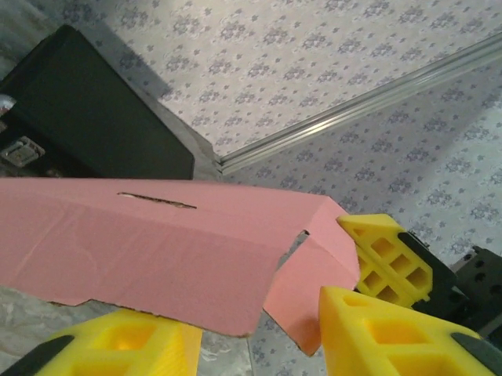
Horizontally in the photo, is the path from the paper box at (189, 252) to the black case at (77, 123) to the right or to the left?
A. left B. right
A. left
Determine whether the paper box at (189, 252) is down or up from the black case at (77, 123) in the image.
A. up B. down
B. down
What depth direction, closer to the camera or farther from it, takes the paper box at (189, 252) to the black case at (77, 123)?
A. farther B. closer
A. farther
